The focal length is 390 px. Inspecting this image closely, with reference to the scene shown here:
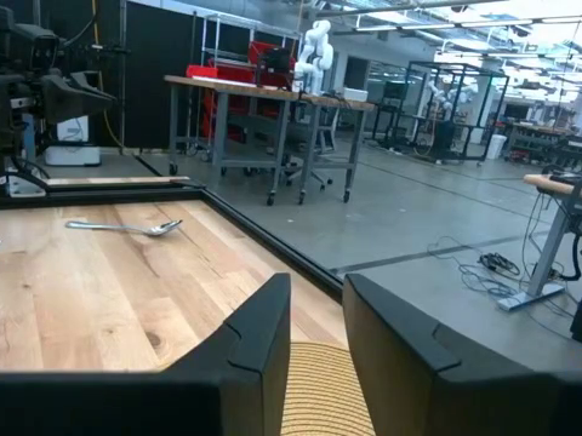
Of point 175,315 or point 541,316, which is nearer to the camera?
point 175,315

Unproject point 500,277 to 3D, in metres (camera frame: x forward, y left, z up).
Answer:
(2.701, -1.418, -0.409)

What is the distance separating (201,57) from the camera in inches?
173.00

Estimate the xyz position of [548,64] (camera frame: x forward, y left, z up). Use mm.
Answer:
(5266, -3396, 2024)

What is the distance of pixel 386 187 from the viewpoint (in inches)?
192.34

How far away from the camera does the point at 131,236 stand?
585 millimetres

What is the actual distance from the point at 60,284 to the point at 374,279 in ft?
7.07

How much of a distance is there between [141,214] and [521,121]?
20.094 ft

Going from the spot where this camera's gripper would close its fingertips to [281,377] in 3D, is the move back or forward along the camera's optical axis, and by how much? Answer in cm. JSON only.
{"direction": "back", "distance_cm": 3.0}

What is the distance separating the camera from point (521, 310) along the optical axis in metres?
2.31

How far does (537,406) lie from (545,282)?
120.64 inches

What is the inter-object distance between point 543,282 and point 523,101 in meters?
3.99

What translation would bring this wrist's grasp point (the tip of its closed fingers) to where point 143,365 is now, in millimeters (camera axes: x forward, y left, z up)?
(226, 135, -109)

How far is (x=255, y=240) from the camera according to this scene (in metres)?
0.65

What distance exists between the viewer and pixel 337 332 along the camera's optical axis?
42.9 centimetres

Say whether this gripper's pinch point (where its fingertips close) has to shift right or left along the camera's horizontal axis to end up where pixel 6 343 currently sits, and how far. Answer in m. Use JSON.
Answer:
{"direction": "left", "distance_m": 0.256}

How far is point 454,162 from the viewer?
594.9 cm

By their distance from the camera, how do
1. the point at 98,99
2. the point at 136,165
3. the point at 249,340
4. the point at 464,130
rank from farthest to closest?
the point at 464,130 → the point at 136,165 → the point at 98,99 → the point at 249,340

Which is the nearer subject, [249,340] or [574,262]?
[249,340]

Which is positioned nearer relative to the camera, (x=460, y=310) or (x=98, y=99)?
(x=98, y=99)

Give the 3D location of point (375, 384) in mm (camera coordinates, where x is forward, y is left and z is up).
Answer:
(82, -17, -35)

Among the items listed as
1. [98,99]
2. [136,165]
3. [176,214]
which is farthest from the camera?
[136,165]

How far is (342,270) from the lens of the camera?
247.0cm

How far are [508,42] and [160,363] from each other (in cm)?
632.8

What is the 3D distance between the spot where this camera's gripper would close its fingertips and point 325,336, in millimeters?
328

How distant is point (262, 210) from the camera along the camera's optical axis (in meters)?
3.37

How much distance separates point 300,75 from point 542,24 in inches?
149.22
